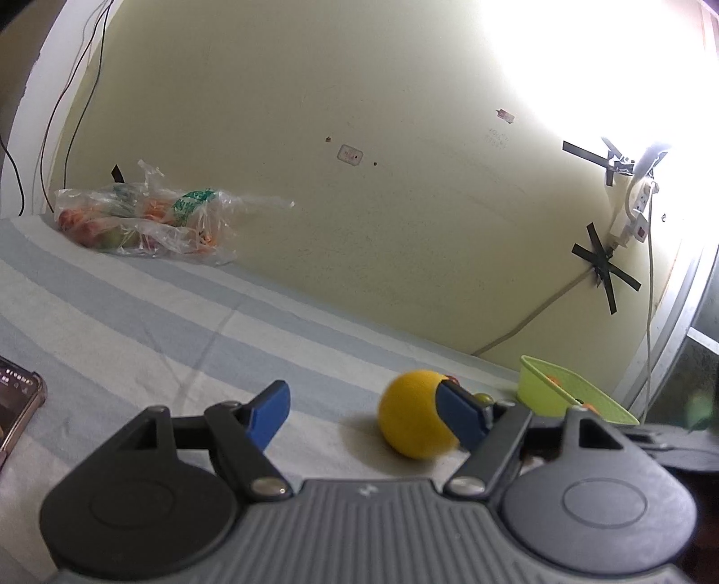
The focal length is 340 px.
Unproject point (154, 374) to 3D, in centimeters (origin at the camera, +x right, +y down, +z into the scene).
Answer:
(-14.2, 4.4, 18.8)

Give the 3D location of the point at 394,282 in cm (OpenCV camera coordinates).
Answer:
(4.3, -4.2, 52.7)

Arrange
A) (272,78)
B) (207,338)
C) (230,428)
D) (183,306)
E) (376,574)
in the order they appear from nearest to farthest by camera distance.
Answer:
(376,574) < (230,428) < (207,338) < (183,306) < (272,78)

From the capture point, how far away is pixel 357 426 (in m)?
0.238

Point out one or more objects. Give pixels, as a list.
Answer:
- phone (16, 404)

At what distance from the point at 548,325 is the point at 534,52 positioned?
1.705 feet

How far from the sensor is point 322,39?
394 mm

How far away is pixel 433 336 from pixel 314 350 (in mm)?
283

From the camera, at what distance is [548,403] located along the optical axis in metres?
0.364

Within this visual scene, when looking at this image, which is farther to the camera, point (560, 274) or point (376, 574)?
point (560, 274)

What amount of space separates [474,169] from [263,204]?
33.1cm

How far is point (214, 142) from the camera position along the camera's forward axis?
43.4cm

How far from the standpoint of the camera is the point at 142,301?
26.0cm

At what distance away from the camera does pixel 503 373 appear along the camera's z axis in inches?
20.87

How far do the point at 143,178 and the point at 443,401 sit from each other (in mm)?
558

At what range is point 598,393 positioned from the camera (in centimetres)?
43.9

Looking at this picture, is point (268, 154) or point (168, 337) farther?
point (268, 154)

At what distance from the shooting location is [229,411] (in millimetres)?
98
